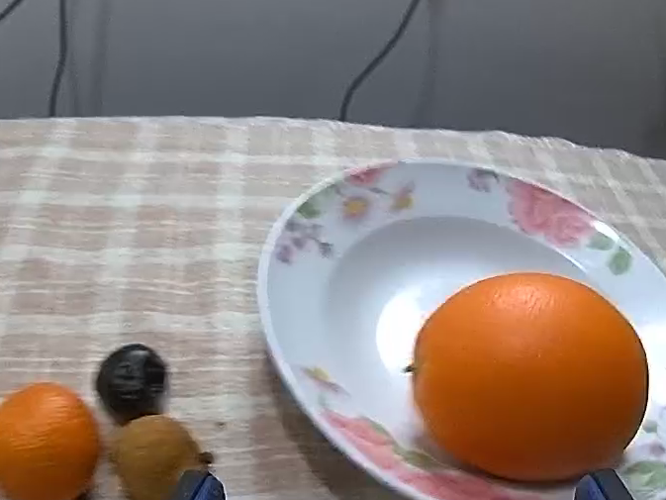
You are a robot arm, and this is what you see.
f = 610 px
Prompt: If the camera were level and pointing due north, would the checked cloth seen at column 19, row 217 be toward the west or east?
Response: west

Prompt: If you stood where the camera is, facing the same way, which way, right or left, would you turn your head to look straight at the large orange seen at column 530, row 375?
Response: right

